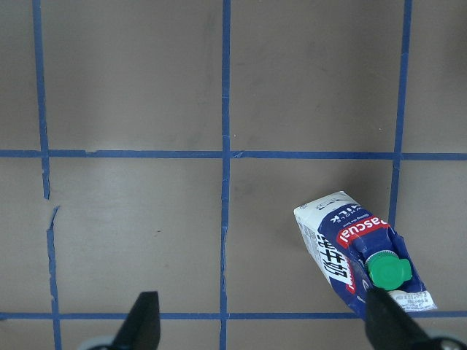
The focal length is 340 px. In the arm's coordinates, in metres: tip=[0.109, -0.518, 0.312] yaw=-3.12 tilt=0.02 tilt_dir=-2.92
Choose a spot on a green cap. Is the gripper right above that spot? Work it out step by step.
Green cap: at (390, 271)
Spot straight below the gripper: (240, 196)
Gap right in the picture ~ 0.122 m
Gap up in the picture ~ -0.039 m
Picture right, in the arm's axes = (cos(yaw), sin(yaw)) = (cos(-3.12), sin(-3.12)) = (-1.000, -0.022)
Picture up, in the arm's axes = (-sin(yaw), cos(yaw)) = (0.022, -1.000)
Move = gap right * picture right + gap up * picture up = 0.122 * (-1.000, -0.022) + (-0.039) * (0.022, -1.000) = (-0.123, 0.036) m
Target = tip + move = (0.109, -0.518) + (-0.123, 0.036) = (-0.014, -0.482) m
Length of the move = sqrt((-0.123)**2 + 0.036**2) = 0.128 m
Lined up (within 0.02 m)? 0.128 >= 0.02, so no
